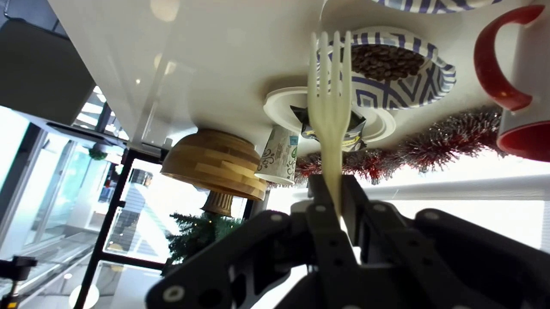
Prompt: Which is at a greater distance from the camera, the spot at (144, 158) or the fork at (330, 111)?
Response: the spot at (144, 158)

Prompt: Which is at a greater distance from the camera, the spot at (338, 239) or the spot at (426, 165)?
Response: the spot at (426, 165)

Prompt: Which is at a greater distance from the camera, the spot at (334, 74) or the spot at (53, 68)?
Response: the spot at (53, 68)

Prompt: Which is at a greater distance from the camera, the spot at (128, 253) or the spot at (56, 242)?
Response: the spot at (56, 242)

